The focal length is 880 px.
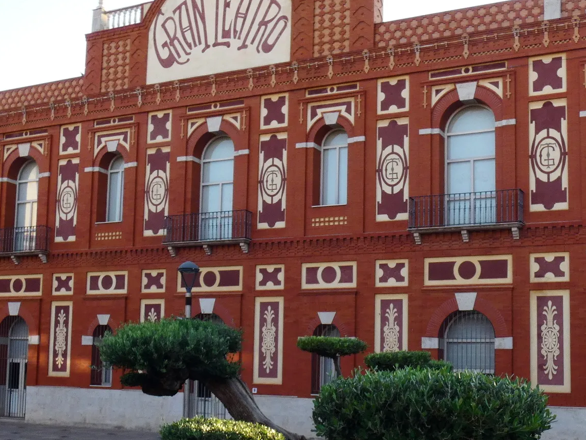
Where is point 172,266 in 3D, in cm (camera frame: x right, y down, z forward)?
(-347, 135, 2555)

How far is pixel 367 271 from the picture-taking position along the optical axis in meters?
22.5

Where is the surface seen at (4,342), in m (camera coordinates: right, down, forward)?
(-9.36, 3.98, 28.92)

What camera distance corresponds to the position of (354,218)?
22993 millimetres

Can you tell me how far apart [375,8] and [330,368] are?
9.66m

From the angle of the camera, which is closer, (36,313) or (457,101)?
(457,101)

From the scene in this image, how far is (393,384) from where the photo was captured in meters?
4.75

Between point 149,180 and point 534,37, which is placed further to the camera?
point 149,180

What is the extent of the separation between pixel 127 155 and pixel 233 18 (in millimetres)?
5272

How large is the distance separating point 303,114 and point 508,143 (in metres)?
5.85

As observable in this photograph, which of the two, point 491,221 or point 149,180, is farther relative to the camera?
point 149,180

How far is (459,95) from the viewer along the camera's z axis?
22.2 m

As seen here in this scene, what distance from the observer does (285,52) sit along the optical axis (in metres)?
24.9

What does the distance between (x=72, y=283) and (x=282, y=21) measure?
10227mm

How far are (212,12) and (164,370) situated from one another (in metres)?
19.1

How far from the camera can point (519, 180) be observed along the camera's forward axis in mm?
21116

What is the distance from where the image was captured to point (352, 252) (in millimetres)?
22846

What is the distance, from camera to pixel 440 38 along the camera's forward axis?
74.2 feet

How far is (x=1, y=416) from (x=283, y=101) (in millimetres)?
13737

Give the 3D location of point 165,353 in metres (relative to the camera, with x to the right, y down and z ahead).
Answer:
(-1.29, 1.35, 8.88)

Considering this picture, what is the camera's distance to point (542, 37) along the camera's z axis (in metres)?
21.3
